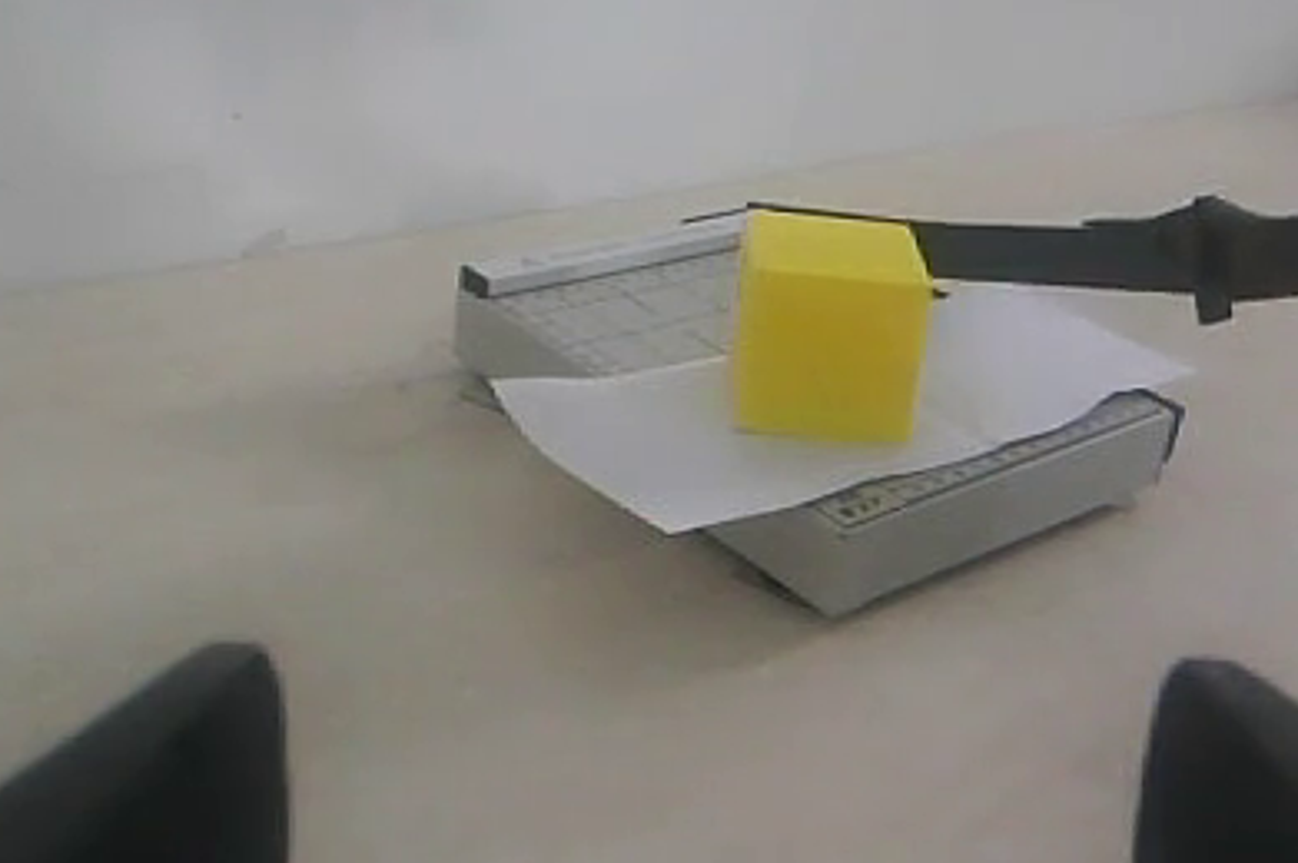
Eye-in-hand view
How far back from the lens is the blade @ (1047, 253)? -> approx. 62.1 centimeters
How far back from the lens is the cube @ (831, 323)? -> approx. 53.5 centimeters
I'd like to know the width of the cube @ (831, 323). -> approx. 6.4 centimeters
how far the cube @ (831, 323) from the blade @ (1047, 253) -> approx. 12.8 centimeters
